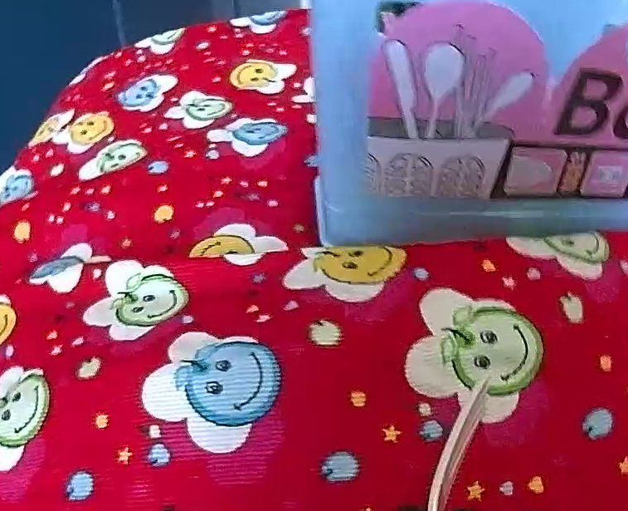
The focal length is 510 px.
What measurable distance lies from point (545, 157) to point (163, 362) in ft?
0.429

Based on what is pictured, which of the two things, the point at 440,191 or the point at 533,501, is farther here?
the point at 440,191

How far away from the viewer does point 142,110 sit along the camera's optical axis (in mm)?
290

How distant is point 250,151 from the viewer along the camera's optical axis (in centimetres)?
24.1

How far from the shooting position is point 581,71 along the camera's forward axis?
12.6 centimetres

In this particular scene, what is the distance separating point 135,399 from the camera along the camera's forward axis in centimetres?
13.5

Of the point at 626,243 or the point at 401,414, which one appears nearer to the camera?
the point at 401,414

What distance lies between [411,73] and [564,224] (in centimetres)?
8.2

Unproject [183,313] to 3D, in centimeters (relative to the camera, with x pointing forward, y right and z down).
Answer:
(16.5, -4.3, 1.7)

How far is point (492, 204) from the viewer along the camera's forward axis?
16.5 centimetres

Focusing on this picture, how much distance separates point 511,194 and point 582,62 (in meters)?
0.053

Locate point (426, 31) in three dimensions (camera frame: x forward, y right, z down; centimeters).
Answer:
(12.5, 2.6, -6.1)

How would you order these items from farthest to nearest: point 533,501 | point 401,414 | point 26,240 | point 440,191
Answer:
point 26,240
point 440,191
point 401,414
point 533,501

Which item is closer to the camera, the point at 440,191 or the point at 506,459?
the point at 506,459

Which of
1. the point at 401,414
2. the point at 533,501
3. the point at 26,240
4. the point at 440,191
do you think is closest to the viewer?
the point at 533,501

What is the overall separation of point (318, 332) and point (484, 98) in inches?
3.19

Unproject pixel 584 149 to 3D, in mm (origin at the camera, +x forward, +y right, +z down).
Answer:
(147, 83, -38)

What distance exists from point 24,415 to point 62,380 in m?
0.017

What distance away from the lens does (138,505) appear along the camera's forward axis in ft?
0.389

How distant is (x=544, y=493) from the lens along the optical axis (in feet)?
0.361

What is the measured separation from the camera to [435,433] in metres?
0.125

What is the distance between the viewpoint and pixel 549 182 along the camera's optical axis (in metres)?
0.157

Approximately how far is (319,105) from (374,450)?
101 millimetres
